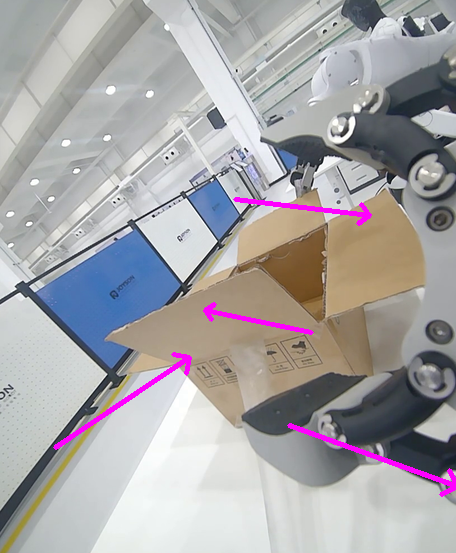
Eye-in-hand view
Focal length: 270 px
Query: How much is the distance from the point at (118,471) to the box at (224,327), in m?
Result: Around 1.72 m.
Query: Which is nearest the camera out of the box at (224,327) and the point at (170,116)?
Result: the box at (224,327)
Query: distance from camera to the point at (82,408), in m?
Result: Estimated at 2.22 m.
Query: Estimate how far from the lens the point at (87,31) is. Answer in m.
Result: It's roughly 5.40 m from the lens.
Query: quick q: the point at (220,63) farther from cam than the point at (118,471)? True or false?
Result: true
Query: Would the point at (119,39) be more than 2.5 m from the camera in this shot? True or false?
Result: true
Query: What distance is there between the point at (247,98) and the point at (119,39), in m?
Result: Approximately 3.17 m.
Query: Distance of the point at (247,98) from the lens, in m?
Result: Around 5.69 m.
